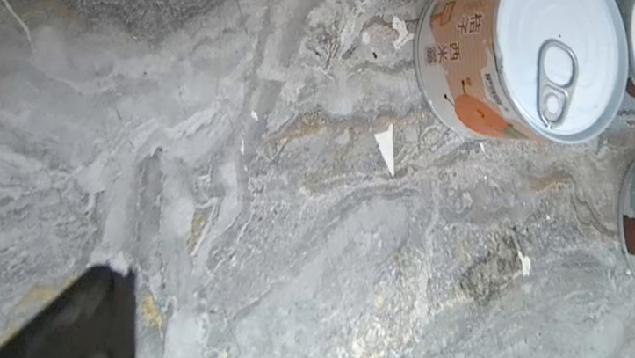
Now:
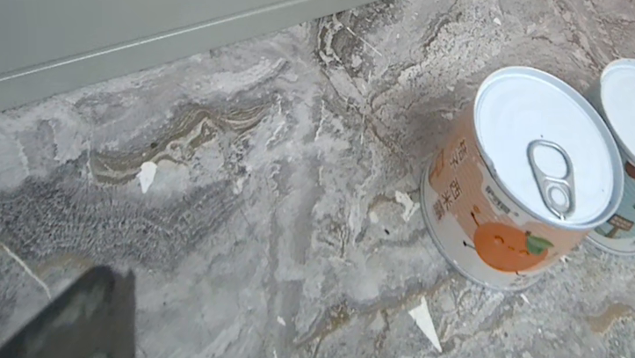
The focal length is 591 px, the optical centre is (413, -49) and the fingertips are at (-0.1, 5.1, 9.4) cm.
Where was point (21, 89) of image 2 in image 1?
out of view
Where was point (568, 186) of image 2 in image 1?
[566, 95]
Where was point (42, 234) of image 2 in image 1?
out of view
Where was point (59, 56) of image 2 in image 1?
out of view
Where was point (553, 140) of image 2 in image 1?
[569, 43]
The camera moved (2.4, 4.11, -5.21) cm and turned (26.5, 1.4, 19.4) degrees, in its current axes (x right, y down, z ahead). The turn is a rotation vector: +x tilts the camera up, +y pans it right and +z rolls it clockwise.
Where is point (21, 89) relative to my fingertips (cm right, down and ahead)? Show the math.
In image 1: out of view, so can't triangulate
Depth by eye: about 24.3 cm
Right of the camera: about -16.1 cm
Down from the camera: about 5.2 cm
From the fingertips = (right, down, depth) - fingertips = (-16.1, 5.2, 24.3) - (-0.1, 5.1, 9.4) = (-16.0, 0.1, 14.9) cm
Is that point where the fingertips would close? no
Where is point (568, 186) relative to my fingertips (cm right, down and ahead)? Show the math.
In image 1: (566, 95)
Lens distortion: small
Corrected for the turn = (566, 95) rotated by (-26.5, -1.4, -19.4) degrees = (686, 360)
Disparity in y = 360 - 186 = 174 px
Pixels from centre = 360 - (-49) = 409 px
Depth = (focal length * move down - pixels from centre * move ahead) / disparity = (591 * 4.11 - 409 * (-5.21)) / 174 = (2429.01 - (-2130.89)) / 174 = 4559.9 / 174 = 26.2 cm
Right of the camera: about 6.9 cm
Down from the camera: about 9.7 cm
From the fingertips = (right, down, depth) - fingertips = (6.9, 9.7, 26.2) - (-0.1, 5.1, 9.4) = (7.0, 4.6, 16.8) cm
Is that point where the fingertips would close? no
